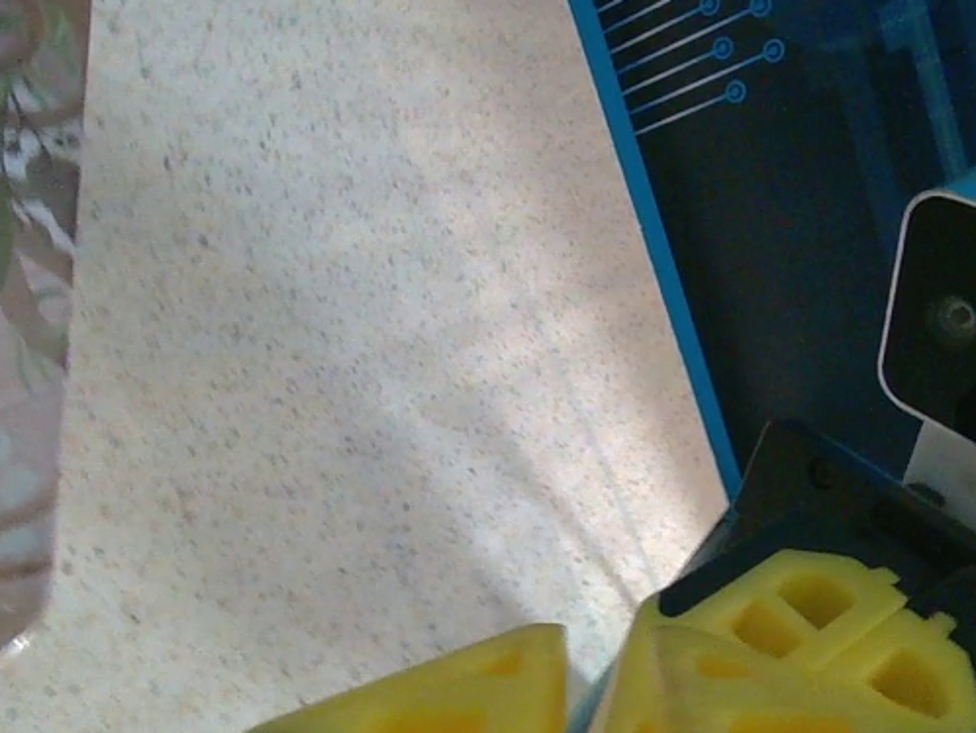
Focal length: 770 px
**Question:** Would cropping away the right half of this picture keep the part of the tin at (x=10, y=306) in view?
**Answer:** Yes.

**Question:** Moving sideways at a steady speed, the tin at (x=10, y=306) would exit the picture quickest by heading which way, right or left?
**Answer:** Left.

